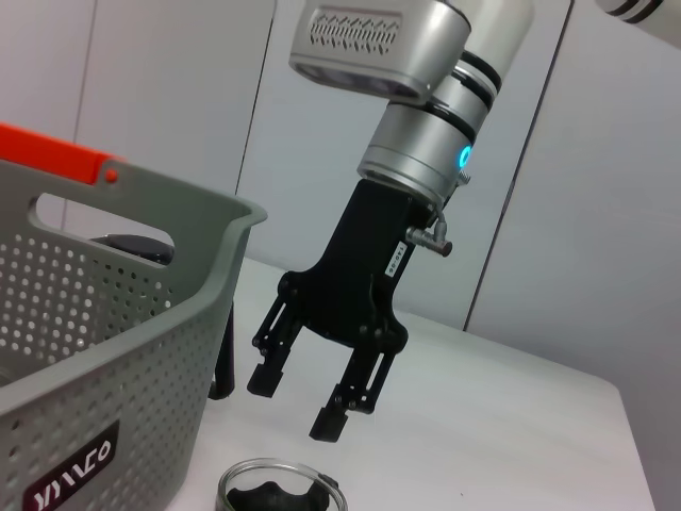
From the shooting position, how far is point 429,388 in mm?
692

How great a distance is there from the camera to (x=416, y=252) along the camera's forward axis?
3.062 feet

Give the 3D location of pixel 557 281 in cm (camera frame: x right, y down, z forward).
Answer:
(30.7, 3.0, 89.4)

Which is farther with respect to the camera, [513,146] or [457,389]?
[513,146]

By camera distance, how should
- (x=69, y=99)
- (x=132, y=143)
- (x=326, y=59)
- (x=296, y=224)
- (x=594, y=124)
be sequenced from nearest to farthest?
(x=326, y=59)
(x=69, y=99)
(x=132, y=143)
(x=594, y=124)
(x=296, y=224)

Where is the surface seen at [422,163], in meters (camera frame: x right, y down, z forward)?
(0.053, -0.057, 0.383)

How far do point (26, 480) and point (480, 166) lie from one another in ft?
2.481

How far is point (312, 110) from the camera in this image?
936mm

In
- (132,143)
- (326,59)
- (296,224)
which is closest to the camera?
(326,59)

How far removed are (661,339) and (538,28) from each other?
44.1cm

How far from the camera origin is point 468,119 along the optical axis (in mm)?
386

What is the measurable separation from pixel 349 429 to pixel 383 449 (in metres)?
0.035

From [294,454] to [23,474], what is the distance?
11.62 inches

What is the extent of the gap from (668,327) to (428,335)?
32.1 cm

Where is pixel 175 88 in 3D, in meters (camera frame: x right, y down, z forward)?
(-0.181, -0.195, 0.744)

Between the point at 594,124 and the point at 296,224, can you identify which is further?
the point at 296,224

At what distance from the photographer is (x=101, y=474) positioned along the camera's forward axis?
0.284 m

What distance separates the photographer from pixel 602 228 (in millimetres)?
867

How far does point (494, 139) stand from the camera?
87.9 cm

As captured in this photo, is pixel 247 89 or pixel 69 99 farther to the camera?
pixel 247 89

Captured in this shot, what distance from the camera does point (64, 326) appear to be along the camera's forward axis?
1.541 ft

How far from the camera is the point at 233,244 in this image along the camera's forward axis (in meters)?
0.345

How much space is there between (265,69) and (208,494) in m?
0.668
